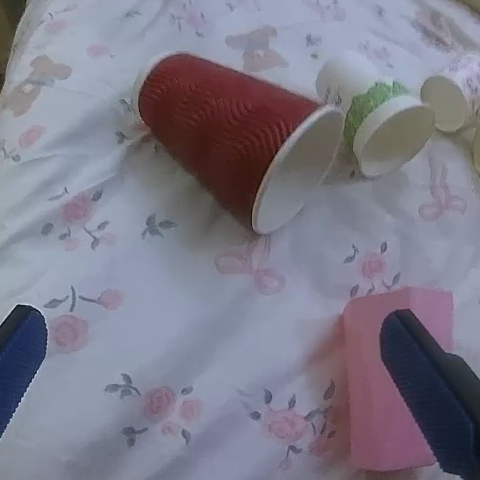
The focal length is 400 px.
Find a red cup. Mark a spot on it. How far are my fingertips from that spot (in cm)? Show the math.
Where the fingertips would meet: pixel (211, 301), depth ≈ 13.1 cm
Red cup: pixel (254, 140), depth ≈ 20.1 cm
Ahead = object depth - fingertip depth = 20.1 - 13.1 = 7.0 cm
Right of the fingertips ≈ 2.2 cm
Down from the fingertips ≈ -6.4 cm
Distance = √(ahead² + right² + down²) = √(7.0² + 2.2² + (-6.4)²) = 9.7 cm
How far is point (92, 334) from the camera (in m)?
0.196
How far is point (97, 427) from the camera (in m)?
0.169
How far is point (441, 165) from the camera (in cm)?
29.2
